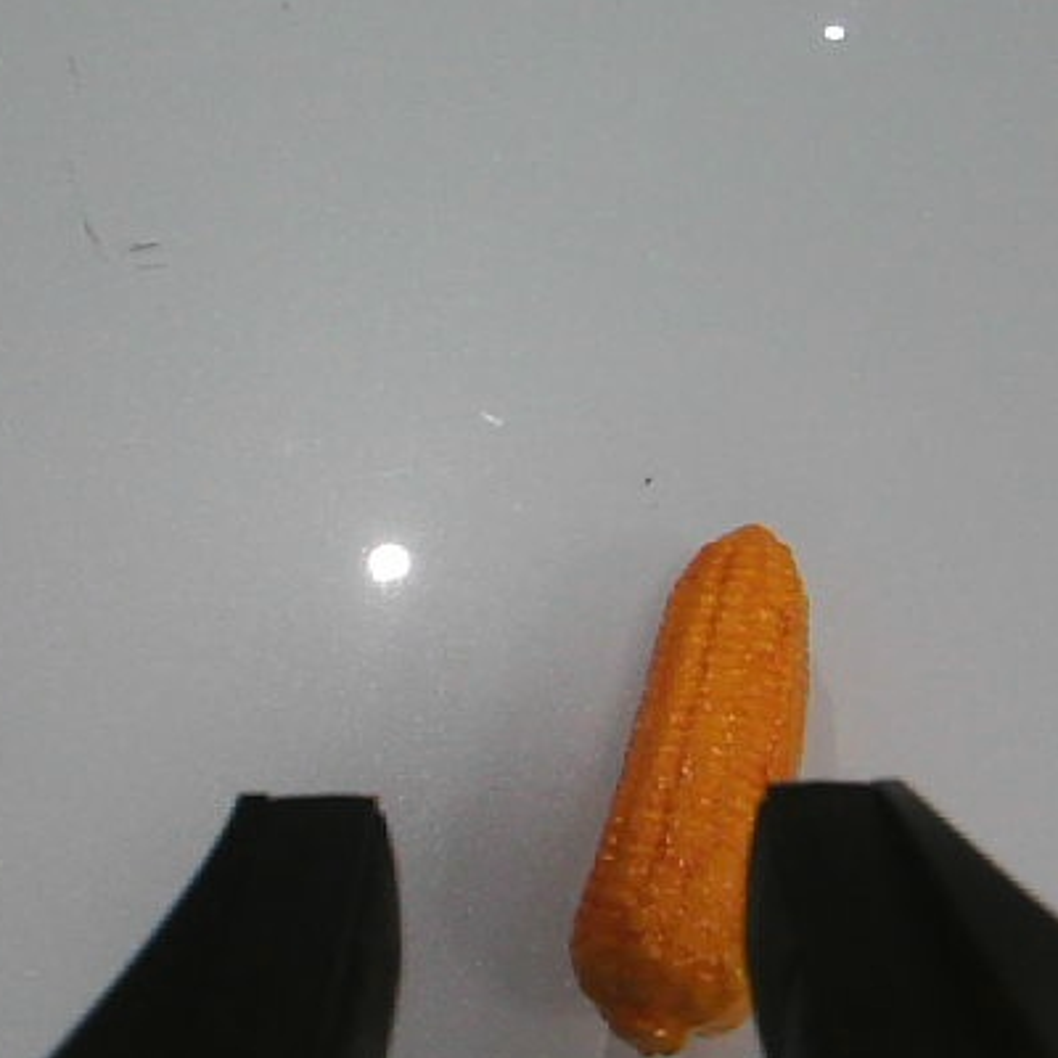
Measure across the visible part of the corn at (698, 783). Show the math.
Actual size: about 13.5 cm
Opposite edges: (645, 1051), (749, 527)
Apparent size = sqrt((749 - 645)^2 + (1051 - 527)^2) = 534 px
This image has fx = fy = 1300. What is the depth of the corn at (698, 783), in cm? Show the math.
Distance = focal length * actual size / apparent size = 1300 * 13.5 / 534 = 32.9 cm
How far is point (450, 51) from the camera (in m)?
0.501
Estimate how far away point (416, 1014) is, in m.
0.316
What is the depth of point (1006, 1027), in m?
0.079
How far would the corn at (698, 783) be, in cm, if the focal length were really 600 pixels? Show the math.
Distance = focal length * actual size / apparent size = 600 * 13.5 / 534 = 15.2 cm
